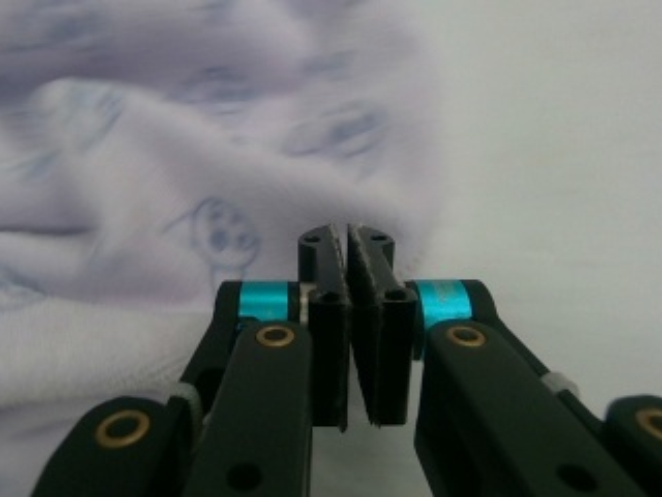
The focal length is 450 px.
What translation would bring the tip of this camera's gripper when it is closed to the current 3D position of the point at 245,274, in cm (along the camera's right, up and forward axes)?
(-2.0, 0.0, -0.7)

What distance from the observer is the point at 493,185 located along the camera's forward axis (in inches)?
5.42

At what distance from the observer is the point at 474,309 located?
0.080 m

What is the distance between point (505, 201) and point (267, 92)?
8.1 cm

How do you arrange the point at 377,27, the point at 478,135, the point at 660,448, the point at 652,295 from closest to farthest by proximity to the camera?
the point at 660,448 < the point at 652,295 < the point at 478,135 < the point at 377,27

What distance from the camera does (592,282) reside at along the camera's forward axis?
4.84 inches

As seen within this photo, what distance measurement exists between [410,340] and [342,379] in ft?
0.044

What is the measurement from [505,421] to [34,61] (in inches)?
7.13

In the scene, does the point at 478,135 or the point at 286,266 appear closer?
the point at 286,266

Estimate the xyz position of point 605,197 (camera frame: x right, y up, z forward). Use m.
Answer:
(0.079, 0.015, 0.137)

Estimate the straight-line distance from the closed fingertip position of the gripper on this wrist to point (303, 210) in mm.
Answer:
18

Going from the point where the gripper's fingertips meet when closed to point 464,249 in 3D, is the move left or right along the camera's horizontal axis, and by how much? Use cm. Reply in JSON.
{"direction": "right", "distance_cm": 3.7}

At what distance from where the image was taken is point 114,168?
121 mm

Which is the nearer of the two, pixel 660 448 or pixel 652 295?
pixel 660 448

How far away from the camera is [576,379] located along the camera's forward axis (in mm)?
111

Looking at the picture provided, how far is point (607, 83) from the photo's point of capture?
160 millimetres

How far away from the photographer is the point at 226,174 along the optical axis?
0.120 m

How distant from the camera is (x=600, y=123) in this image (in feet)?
0.494

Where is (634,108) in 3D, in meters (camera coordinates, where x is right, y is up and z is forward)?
(0.099, 0.046, 0.154)

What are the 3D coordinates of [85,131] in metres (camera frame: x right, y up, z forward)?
(-0.074, 0.035, 0.130)

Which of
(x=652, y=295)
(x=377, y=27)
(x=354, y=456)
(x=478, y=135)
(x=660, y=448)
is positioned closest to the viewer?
(x=660, y=448)

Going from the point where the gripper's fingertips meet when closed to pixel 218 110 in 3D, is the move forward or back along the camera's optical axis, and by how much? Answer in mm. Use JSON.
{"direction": "forward", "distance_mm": 25}

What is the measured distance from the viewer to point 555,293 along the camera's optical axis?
121mm

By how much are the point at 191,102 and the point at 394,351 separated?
106 millimetres

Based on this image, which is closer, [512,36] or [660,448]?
[660,448]

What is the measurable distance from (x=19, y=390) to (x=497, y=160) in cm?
13.8
